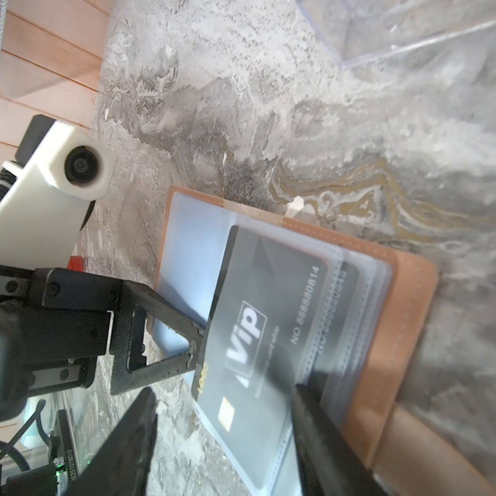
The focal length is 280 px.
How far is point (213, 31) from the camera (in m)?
0.19
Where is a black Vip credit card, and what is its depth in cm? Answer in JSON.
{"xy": [270, 283], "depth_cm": 10.6}
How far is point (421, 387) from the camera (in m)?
0.08
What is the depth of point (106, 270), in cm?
32.9
